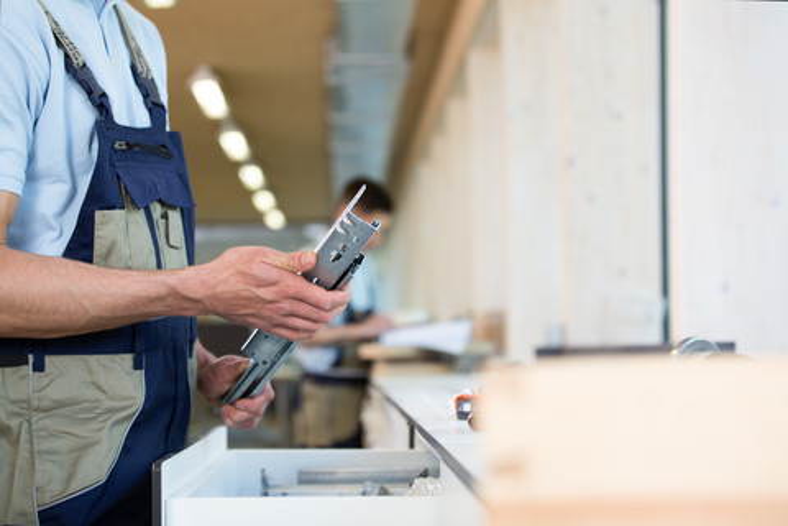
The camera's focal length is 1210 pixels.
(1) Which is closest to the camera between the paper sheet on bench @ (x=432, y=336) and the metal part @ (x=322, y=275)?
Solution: metal part
